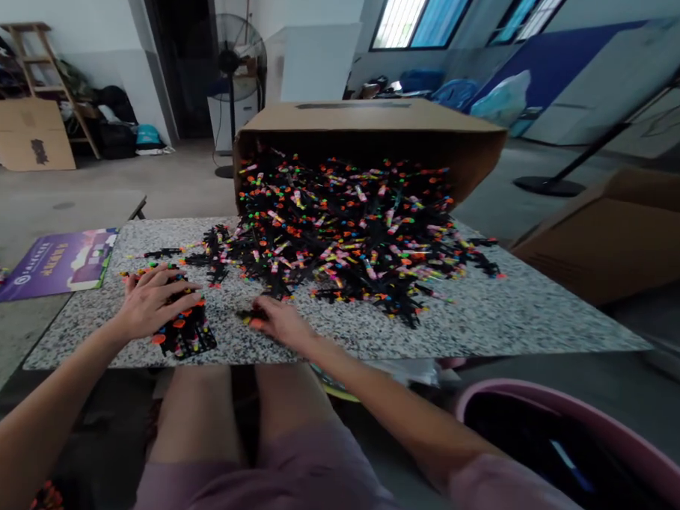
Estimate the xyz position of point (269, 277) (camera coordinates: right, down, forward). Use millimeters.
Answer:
(-155, 69, 525)

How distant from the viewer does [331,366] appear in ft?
1.168

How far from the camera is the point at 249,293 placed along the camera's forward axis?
1.600 ft

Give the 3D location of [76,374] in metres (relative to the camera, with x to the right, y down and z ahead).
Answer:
(-0.252, 0.163, 0.153)

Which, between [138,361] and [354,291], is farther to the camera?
[354,291]

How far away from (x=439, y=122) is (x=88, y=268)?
0.941m

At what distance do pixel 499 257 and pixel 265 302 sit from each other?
688mm

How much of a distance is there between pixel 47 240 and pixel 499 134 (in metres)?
1.175

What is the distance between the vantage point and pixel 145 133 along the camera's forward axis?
2.028 m

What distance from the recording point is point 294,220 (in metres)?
0.577

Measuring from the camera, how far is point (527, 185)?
2961 millimetres

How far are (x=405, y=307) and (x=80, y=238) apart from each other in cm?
89.7

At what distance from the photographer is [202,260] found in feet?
1.640

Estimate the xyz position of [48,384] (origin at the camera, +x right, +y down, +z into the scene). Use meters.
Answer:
(-0.268, 0.171, 0.136)

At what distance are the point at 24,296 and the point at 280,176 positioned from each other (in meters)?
0.719

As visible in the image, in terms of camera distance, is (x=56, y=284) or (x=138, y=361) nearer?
(x=138, y=361)

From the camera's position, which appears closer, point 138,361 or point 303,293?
point 138,361

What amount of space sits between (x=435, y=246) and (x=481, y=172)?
235 mm

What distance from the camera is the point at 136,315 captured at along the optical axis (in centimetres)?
20.9

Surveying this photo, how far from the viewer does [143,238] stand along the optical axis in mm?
543

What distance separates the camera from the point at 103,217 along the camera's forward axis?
0.575 m
